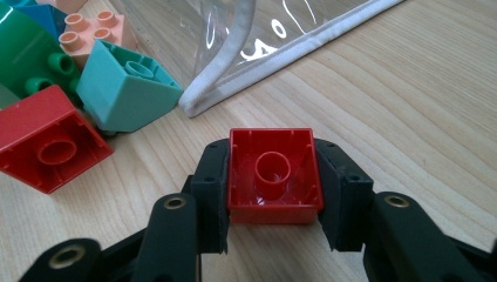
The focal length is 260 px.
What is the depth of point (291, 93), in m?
0.138
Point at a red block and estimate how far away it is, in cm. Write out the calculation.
Location: (52, 146)
Endpoints: (19, 102), (69, 180)
Size in the image = √((69 − 19)² + (180 − 102)²) = 93 px
True size ≈ 3.6 cm
Distance from the camera = focal length × true size / size in the image = 260 × 3.6 / 93 = 10.1 cm
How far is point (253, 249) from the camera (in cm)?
9.7
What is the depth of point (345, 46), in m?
0.158
